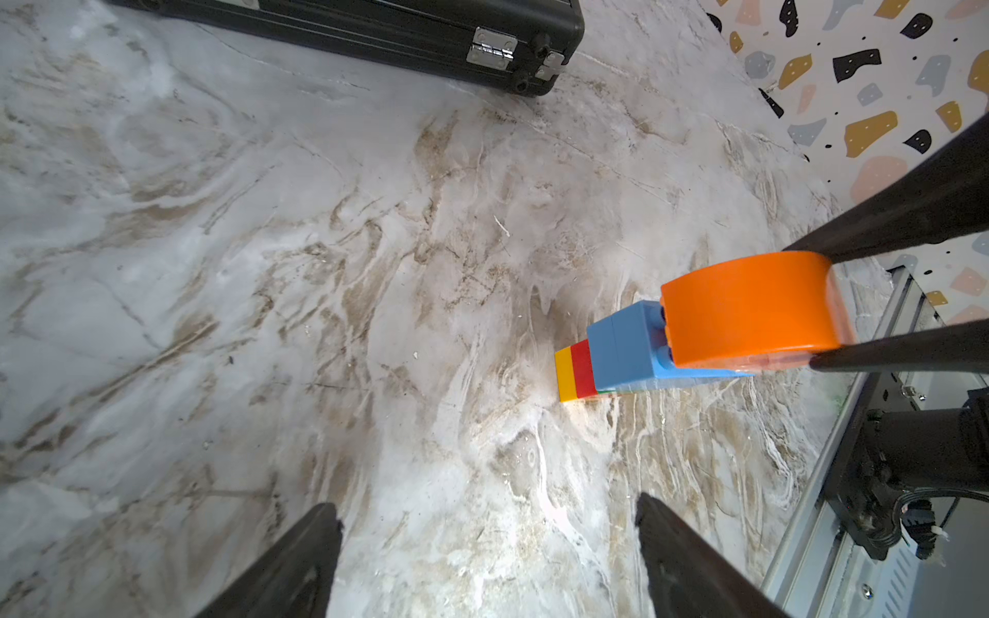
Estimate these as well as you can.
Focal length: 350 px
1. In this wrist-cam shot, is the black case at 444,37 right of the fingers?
No
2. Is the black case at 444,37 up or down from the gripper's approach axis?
Up
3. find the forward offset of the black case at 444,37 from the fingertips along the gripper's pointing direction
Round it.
0.23 m
